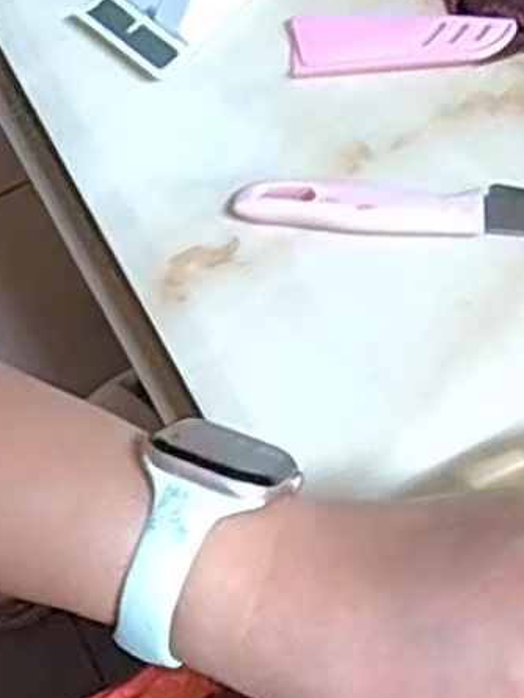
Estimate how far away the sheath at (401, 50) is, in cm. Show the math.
Edge pixels: (287, 43), (515, 37)
True size ~ 10.1 cm
Apparent size = sqrt((515 - 287)**2 + (43 - 37)**2) = 228 px
Focal length ~ 1020 px
Distance from the camera = focal length * true size / apparent size = 1020 * 10.1 / 228 = 45.2 cm
